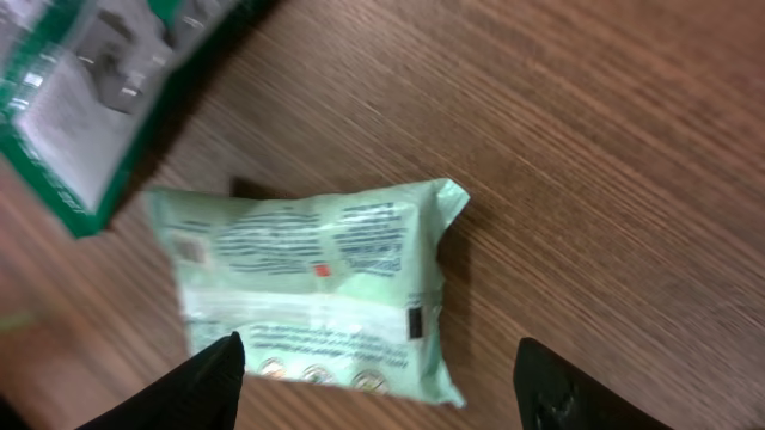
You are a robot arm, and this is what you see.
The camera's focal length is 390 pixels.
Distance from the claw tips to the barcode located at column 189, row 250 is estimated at 9 centimetres.
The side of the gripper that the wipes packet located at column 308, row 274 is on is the left.
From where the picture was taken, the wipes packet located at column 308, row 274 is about 13 centimetres away.
